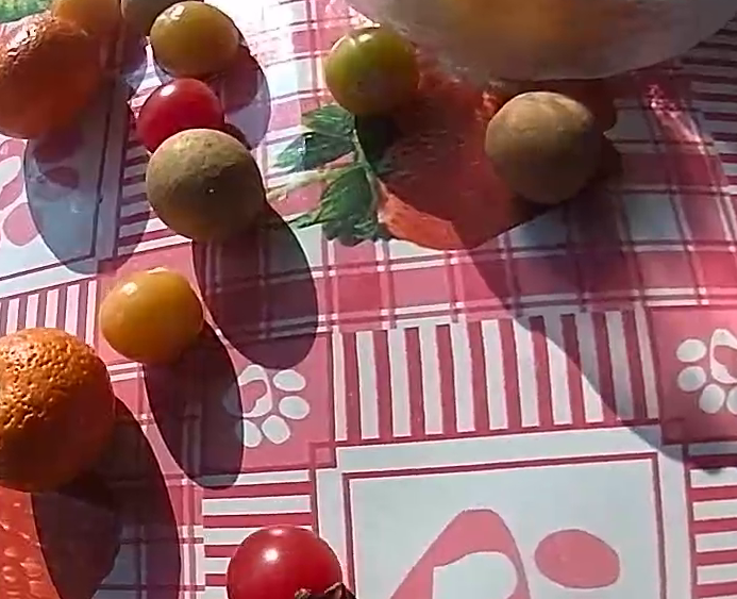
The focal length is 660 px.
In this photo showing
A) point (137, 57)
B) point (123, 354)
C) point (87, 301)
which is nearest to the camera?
point (123, 354)

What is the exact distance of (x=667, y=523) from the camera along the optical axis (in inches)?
4.52

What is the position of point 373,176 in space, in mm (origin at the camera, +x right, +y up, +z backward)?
(2, 29, -153)

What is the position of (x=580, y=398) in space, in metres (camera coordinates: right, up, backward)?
(0.043, -0.018, -0.127)

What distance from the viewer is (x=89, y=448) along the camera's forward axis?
12.5 cm

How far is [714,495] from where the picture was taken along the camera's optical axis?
0.378ft

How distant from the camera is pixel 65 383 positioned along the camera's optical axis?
12.1cm

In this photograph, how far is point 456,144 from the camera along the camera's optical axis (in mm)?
153

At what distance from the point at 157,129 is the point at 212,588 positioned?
0.108m

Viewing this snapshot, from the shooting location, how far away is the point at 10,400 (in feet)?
0.379

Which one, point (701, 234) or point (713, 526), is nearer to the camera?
point (713, 526)

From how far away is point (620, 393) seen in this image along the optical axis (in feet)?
0.413

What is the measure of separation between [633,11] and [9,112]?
0.502 feet

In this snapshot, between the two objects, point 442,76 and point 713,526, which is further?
point 442,76

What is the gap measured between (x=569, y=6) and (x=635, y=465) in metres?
0.088

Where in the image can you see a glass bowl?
(520, 12)

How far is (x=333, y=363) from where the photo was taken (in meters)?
0.138

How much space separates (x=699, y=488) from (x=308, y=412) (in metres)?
0.083
